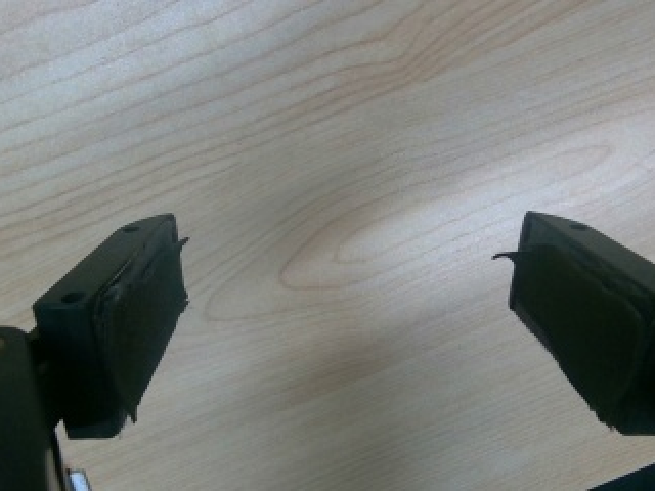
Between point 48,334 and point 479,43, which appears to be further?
point 479,43

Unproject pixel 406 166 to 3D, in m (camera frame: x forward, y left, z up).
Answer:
(0.156, -0.027, 0.028)

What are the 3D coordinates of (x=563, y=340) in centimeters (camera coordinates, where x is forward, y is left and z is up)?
(8.8, -4.6, -1.9)

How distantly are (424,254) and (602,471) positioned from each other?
0.12 m

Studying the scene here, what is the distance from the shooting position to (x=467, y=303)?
0.17 metres

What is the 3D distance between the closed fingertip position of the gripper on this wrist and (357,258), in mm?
47

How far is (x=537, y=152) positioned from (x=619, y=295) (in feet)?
0.32

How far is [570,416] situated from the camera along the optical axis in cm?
17.5

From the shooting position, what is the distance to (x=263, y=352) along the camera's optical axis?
164mm

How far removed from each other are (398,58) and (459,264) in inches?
2.97

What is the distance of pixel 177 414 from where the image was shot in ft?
0.55

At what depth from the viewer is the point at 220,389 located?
166 mm

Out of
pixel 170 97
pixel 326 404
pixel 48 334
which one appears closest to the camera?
pixel 48 334

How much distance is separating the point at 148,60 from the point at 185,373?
0.364 feet

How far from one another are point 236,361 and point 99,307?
0.10 metres

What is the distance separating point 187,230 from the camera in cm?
15.5

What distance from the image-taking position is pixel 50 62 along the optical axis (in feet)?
0.47

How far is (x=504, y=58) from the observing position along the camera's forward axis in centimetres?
15.2

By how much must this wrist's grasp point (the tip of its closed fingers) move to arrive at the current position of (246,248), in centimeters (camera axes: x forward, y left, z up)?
(4.4, 3.5, 0.6)

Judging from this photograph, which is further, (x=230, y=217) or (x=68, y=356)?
(x=230, y=217)

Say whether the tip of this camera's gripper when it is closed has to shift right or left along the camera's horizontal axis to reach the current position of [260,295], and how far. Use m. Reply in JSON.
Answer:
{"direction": "left", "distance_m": 0.031}

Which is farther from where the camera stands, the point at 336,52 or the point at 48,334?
the point at 336,52

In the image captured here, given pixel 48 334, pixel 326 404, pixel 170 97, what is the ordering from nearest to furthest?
pixel 48 334 < pixel 170 97 < pixel 326 404

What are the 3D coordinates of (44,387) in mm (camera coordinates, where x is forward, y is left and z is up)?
(66, 43, -22)

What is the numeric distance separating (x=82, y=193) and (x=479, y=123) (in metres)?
0.14

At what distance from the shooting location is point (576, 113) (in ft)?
0.51

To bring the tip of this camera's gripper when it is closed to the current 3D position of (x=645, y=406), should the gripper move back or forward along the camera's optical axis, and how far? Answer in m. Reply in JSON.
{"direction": "back", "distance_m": 0.041}
